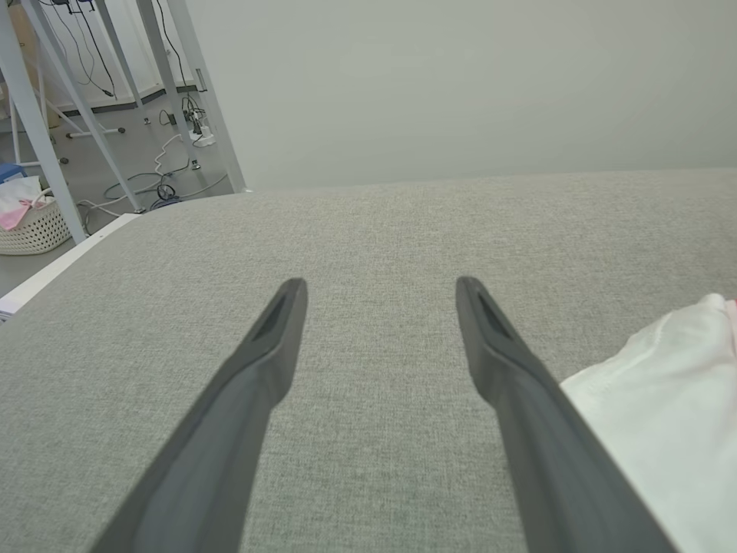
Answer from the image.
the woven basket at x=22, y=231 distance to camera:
1068mm
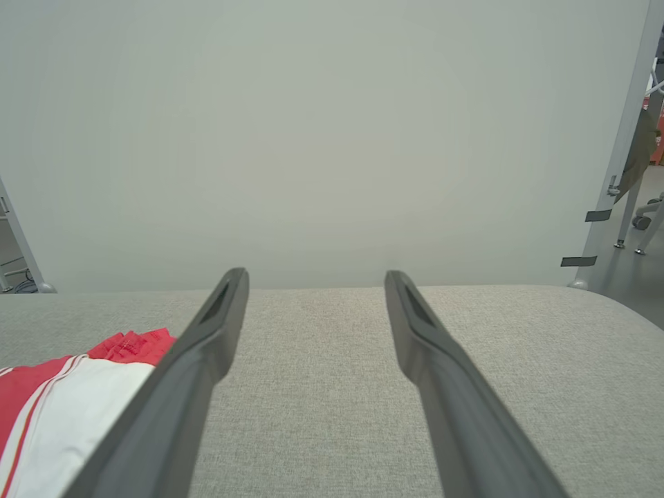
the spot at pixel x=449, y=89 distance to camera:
561mm
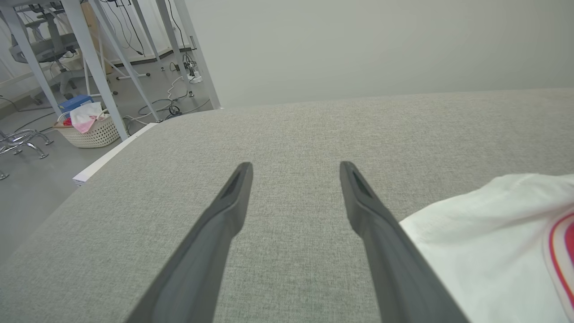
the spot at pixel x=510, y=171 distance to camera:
191mm
